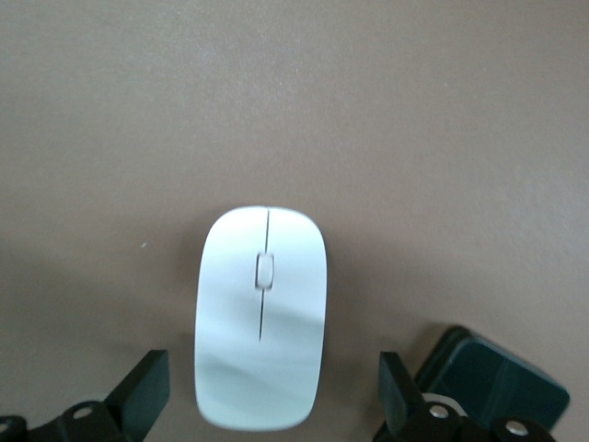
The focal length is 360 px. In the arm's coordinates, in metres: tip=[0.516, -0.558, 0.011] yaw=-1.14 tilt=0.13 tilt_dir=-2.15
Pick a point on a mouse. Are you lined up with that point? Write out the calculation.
Mouse: at (262, 327)
Spot straight below the gripper: (274, 356)
Error right in the image ~ -0.004 m
Error up in the image ~ 0.015 m
Image right, in the arm's axes = (cos(yaw), sin(yaw)) = (cos(-1.14), sin(-1.14)) = (0.418, -0.909)
Image up, in the arm's axes = (-sin(yaw), cos(yaw)) = (0.909, 0.418)
Move = error right * image right + error up * image up = -0.004 * (0.418, -0.909) + 0.015 * (0.909, 0.418) = (0.012, 0.010) m
Target = tip + move = (0.516, -0.558) + (0.012, 0.010) = (0.528, -0.548) m
Distance to move = sqrt(0.012**2 + 0.010**2) = 0.016 m
Lined up (within 0.02 m)? 0.016 < 0.02, so yes
